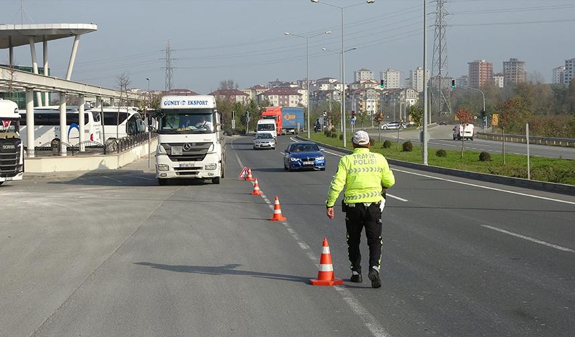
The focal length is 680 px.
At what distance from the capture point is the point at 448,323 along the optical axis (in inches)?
250

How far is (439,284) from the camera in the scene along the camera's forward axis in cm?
805

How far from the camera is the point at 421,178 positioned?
26.9 meters

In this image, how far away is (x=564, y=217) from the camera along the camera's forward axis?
46.8 feet

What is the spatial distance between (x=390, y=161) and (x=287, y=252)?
28985 millimetres

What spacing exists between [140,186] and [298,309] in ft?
64.6

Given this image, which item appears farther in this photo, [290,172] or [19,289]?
[290,172]

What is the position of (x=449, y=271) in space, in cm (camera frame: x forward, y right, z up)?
(888, 213, -135)

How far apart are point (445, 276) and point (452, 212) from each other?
7.21 m

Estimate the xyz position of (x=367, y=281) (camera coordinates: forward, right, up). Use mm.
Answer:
(8383, 991, -1403)

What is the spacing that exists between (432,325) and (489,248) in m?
4.72

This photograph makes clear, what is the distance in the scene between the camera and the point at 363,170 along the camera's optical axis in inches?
321

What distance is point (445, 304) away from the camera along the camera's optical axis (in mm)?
7102

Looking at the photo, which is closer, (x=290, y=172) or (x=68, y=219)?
(x=68, y=219)

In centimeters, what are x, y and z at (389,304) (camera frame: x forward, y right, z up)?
(718, 108, -144)

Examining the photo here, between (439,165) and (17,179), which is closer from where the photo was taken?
(17,179)

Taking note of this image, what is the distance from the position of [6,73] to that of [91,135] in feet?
69.0

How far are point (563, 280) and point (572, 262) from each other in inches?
51.9

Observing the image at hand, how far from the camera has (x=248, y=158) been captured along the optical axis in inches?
1871

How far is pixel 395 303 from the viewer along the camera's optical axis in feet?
23.6

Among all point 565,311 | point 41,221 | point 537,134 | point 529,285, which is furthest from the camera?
point 537,134

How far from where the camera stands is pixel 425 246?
10922mm

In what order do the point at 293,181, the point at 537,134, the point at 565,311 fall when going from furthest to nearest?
1. the point at 537,134
2. the point at 293,181
3. the point at 565,311
